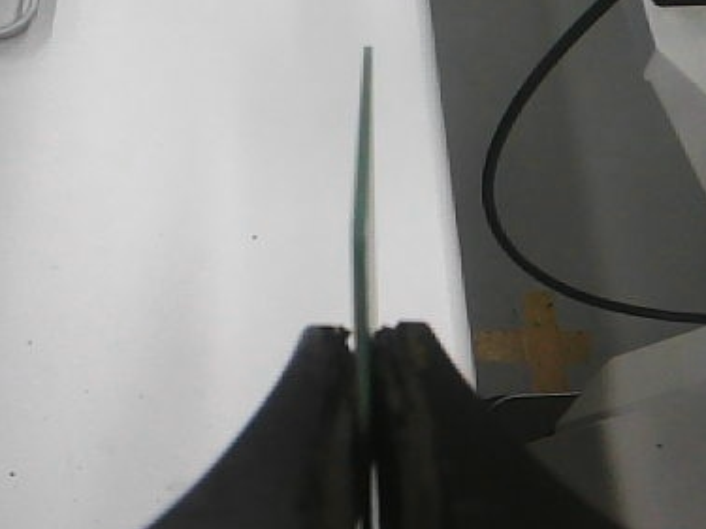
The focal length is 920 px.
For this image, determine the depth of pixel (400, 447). about 9.6 cm
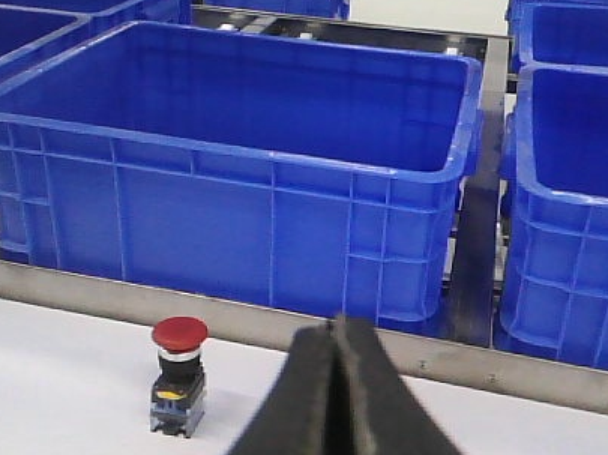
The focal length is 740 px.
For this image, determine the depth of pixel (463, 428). about 56.3 cm
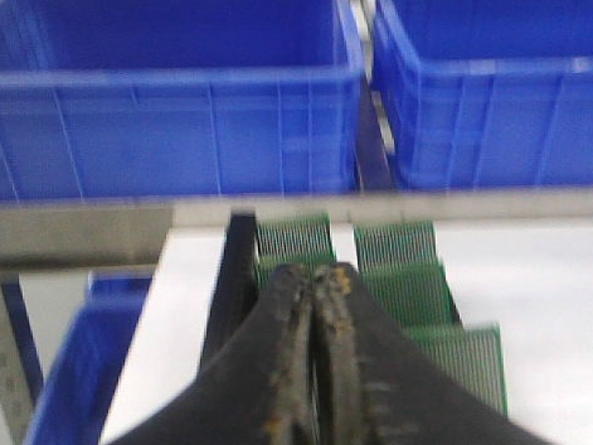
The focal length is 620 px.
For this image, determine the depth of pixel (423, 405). about 7.3 cm
